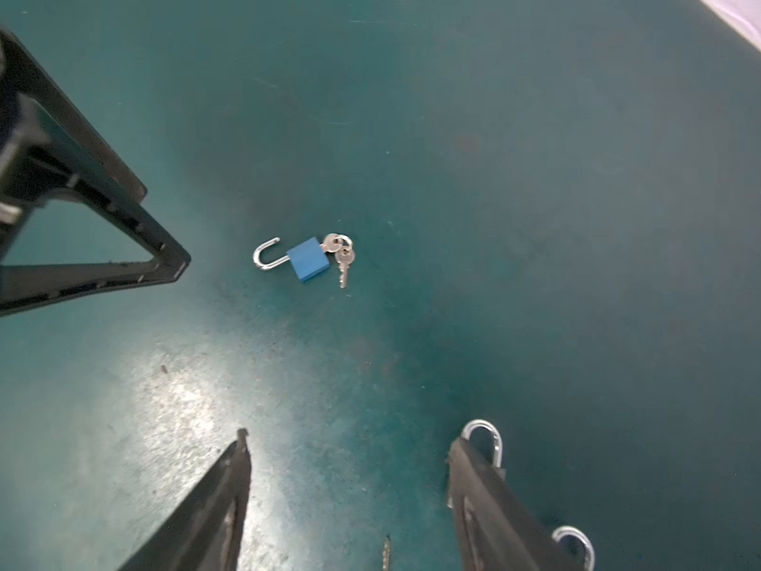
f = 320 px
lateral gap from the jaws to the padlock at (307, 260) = 2.8 centimeters to the left
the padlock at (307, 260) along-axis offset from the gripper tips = 15.4 centimeters
